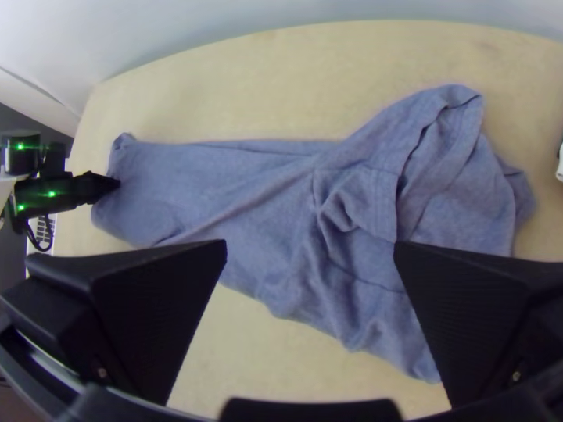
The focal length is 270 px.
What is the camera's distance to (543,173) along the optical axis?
0.167 m

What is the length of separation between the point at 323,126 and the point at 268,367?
26.8cm

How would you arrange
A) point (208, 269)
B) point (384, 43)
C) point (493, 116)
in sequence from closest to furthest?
point (208, 269)
point (493, 116)
point (384, 43)

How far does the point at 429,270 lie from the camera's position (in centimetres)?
7.7

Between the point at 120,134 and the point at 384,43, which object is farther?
the point at 120,134

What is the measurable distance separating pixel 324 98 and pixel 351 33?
103mm

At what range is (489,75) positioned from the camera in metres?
0.198

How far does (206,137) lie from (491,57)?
14.74 inches

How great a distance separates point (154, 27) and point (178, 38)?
0.057m

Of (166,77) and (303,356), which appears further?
(166,77)

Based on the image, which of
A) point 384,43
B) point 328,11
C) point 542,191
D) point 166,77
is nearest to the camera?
point 542,191

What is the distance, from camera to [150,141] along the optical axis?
0.390m

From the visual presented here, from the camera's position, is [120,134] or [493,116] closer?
[493,116]

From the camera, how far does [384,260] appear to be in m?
0.211

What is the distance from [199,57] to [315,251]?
0.369 meters

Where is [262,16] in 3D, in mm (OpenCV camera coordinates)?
(-39, -302, 340)

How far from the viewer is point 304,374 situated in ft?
0.789

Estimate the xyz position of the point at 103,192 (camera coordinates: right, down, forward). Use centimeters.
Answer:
(-28.9, -2.0, 36.5)

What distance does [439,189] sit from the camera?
6.57 inches

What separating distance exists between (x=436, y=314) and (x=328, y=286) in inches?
5.80

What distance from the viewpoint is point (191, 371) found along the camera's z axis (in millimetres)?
297

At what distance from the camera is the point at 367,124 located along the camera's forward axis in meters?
0.204

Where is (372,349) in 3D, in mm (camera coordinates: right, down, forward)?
(78, 130, 213)
